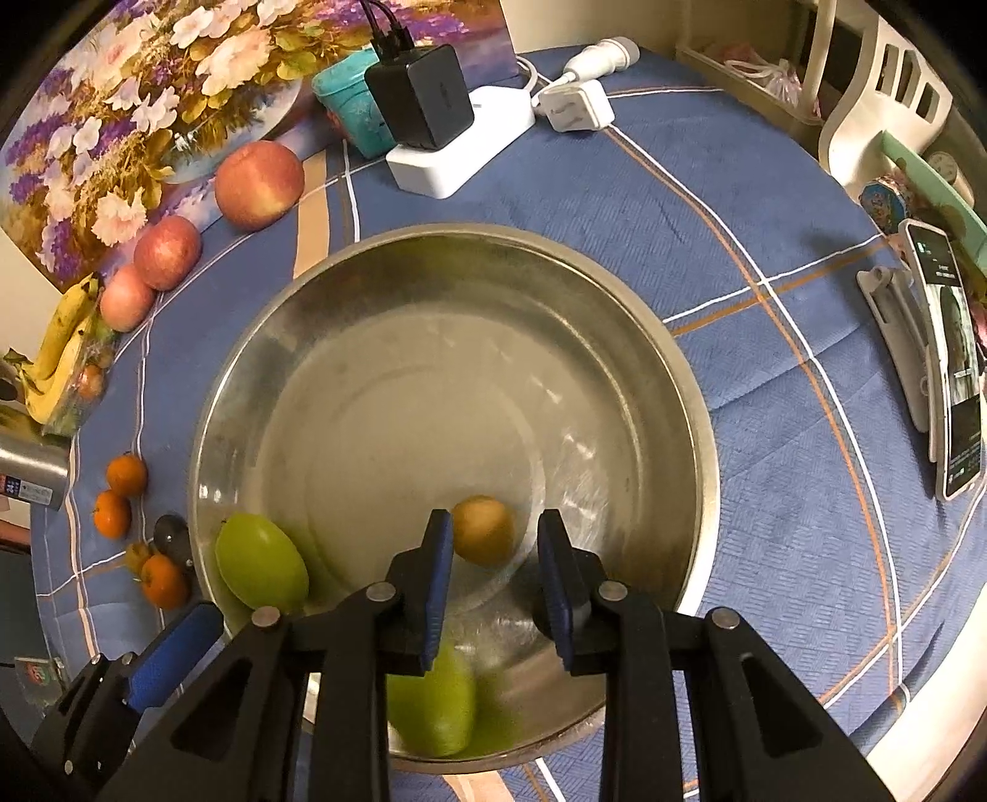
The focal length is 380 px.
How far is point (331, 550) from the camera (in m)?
0.158
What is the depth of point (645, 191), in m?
0.184
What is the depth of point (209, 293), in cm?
23.1
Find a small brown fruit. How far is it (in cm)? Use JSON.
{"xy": [485, 530], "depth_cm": 12.4}
